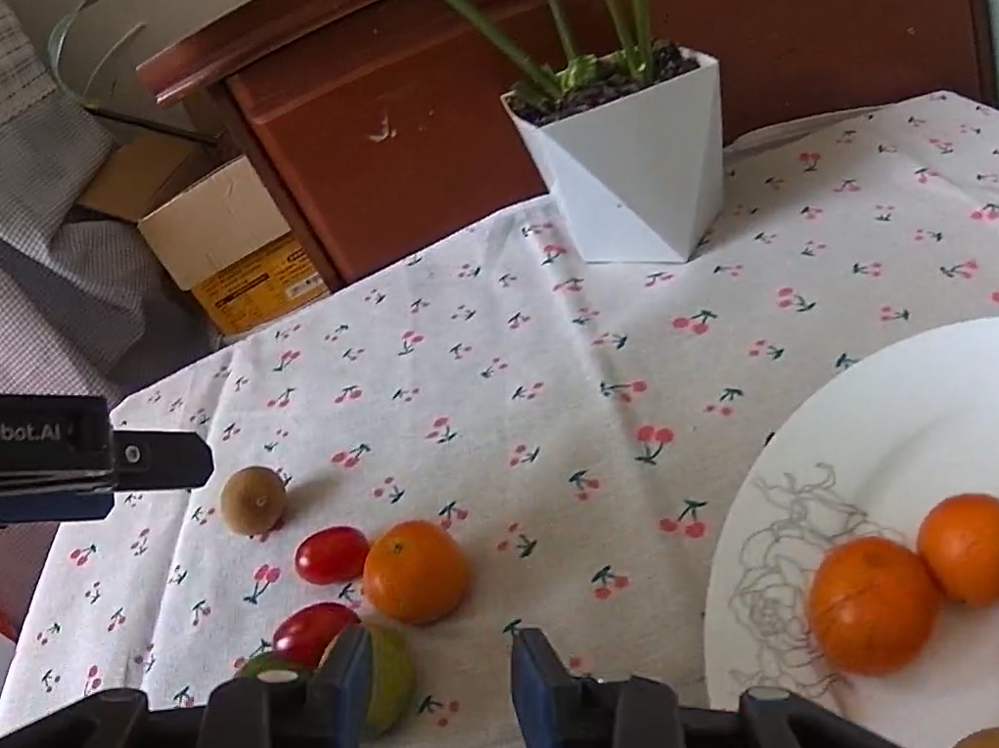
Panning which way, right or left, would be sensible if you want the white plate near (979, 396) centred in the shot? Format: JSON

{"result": "right"}

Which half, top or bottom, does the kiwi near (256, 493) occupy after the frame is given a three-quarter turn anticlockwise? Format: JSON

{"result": "top"}

